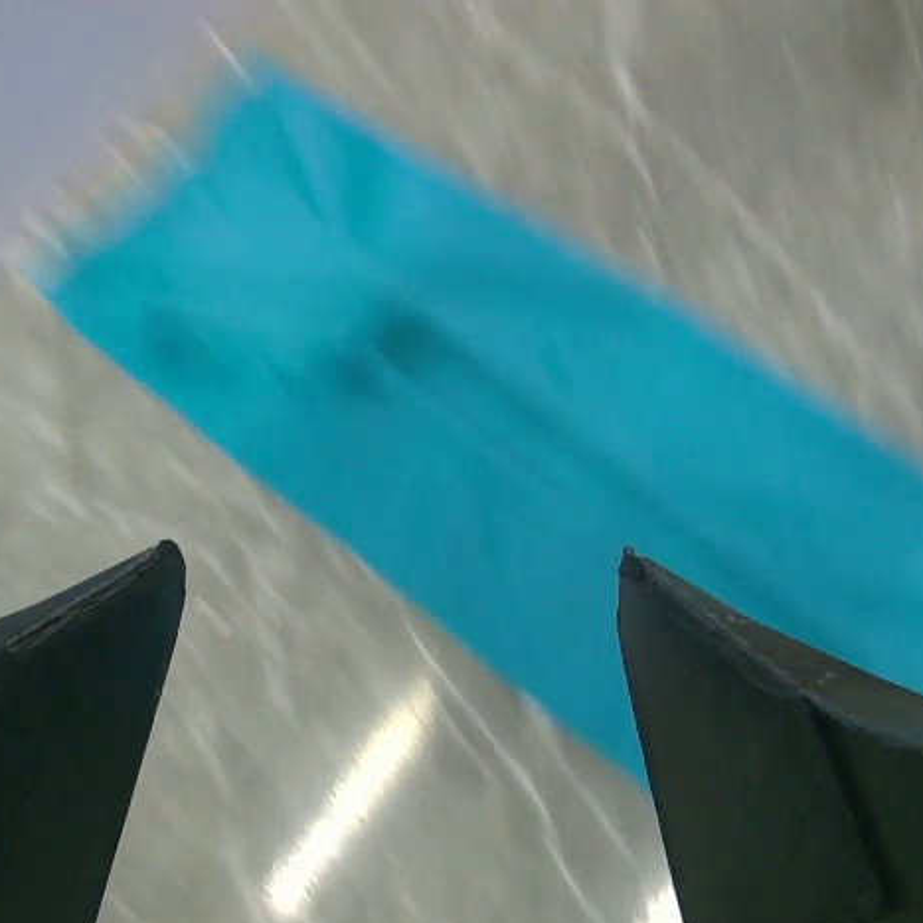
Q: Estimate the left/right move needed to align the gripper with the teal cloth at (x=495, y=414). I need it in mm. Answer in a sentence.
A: It's 40 millimetres right.
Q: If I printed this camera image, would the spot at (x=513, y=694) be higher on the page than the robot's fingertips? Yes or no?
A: No.
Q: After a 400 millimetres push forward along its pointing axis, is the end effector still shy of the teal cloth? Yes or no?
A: no
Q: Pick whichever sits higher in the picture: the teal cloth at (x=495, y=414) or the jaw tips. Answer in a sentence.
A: The teal cloth at (x=495, y=414) is higher in the picture.
